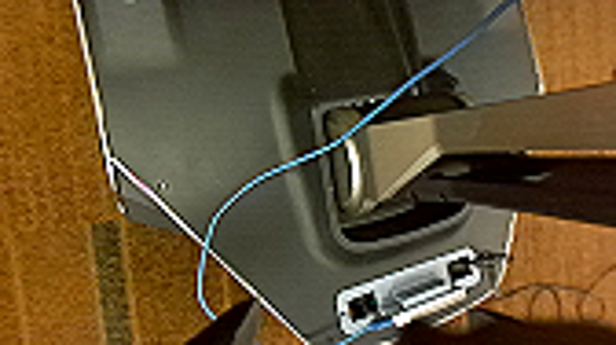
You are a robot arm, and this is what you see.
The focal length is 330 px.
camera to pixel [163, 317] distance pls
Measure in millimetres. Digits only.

639

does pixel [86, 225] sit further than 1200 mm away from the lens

No

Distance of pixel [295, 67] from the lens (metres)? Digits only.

0.400

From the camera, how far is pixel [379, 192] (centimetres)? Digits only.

30.4

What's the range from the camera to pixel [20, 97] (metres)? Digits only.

0.553

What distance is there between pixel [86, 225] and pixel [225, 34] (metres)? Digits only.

0.447

